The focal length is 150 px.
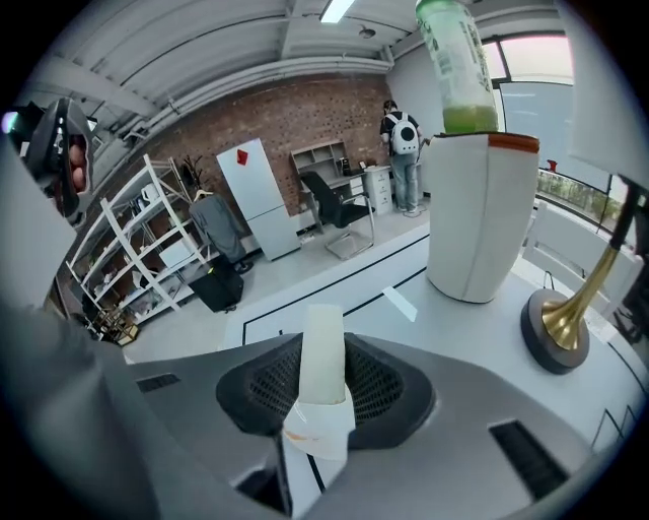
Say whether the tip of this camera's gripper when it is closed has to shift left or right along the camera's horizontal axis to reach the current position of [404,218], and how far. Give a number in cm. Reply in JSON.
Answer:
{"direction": "right", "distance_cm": 118.2}

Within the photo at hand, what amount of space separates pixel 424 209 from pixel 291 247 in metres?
2.21

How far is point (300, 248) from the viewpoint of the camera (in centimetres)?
222.8

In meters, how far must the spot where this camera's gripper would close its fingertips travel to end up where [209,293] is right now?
1.86

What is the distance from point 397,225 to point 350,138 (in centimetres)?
170.3

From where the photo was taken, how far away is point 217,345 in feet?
3.90

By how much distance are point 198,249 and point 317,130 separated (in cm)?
250.0

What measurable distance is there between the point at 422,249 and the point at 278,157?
8.109 feet

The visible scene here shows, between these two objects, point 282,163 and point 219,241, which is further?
point 282,163

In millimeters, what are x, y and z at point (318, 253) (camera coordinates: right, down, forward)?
(-98, -67, 1995)

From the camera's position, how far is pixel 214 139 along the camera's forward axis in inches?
61.68

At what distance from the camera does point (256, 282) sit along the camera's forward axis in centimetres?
184.4

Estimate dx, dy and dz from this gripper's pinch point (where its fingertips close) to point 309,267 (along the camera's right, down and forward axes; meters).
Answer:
(-0.190, 0.055, 1.698)

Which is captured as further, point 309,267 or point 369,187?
point 369,187

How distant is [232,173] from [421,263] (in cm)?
197.3

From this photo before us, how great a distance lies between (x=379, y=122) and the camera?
7.194ft

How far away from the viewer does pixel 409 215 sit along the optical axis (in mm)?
2173

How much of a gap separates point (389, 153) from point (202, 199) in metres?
2.56

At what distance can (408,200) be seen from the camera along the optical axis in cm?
213.9

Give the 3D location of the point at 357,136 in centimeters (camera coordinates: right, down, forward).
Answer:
(53.8, -211.5, 222.8)

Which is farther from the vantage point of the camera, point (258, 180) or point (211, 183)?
point (211, 183)

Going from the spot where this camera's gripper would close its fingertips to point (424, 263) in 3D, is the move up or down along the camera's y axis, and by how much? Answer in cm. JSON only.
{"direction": "up", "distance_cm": 4.3}

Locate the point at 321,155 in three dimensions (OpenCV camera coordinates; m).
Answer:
(-0.070, -1.606, 2.142)

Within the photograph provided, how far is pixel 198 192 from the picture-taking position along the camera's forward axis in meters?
1.47

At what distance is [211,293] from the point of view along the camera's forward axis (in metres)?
1.43
